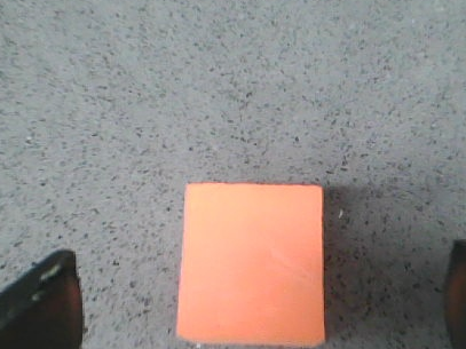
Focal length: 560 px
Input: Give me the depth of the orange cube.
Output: ~23.2cm
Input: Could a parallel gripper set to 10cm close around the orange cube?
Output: Yep
